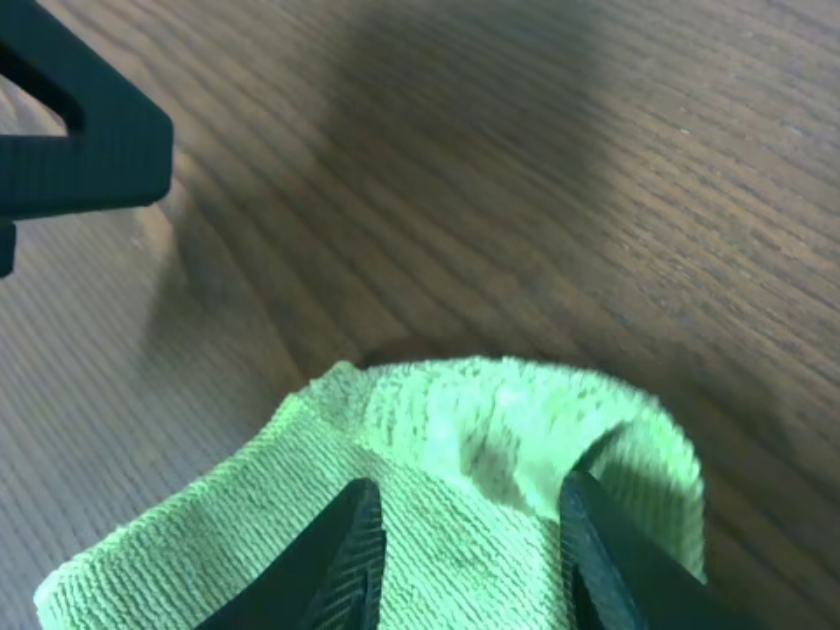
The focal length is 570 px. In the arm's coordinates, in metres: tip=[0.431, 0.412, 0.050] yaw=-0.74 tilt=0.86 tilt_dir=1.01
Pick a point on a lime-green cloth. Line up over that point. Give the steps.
Lime-green cloth: pixel (468, 431)
Spot straight below the gripper: (496, 533)
Offset right in the picture ~ -0.005 m
Offset up in the picture ~ 0.023 m
Picture right, in the arm's axes = (cos(yaw), sin(yaw)) = (cos(-0.74), sin(-0.74)) = (0.738, -0.674)
Picture up, in the arm's axes = (-sin(yaw), cos(yaw)) = (0.674, 0.738)
Move = offset right * picture right + offset up * picture up = -0.005 * (0.738, -0.674) + 0.023 * (0.674, 0.738) = (0.012, 0.020) m
New position = tip + move = (0.431, 0.412) + (0.012, 0.020) = (0.443, 0.432) m
Length of the move = sqrt(0.012**2 + 0.020**2) = 0.023 m
Lined up already (within 0.02 m)? 0.023 >= 0.02, so no
